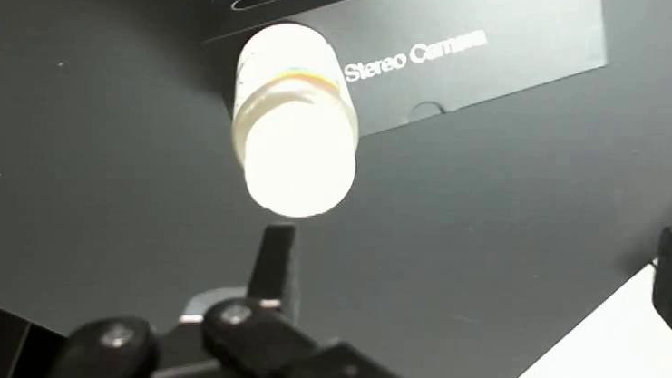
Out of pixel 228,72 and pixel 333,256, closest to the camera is pixel 228,72.
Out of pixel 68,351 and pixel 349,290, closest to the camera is pixel 68,351.
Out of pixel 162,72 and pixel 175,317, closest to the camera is pixel 162,72.
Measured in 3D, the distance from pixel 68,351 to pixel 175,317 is 449 millimetres.
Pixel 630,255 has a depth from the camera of 563 millimetres.
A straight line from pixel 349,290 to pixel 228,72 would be 267 millimetres long.
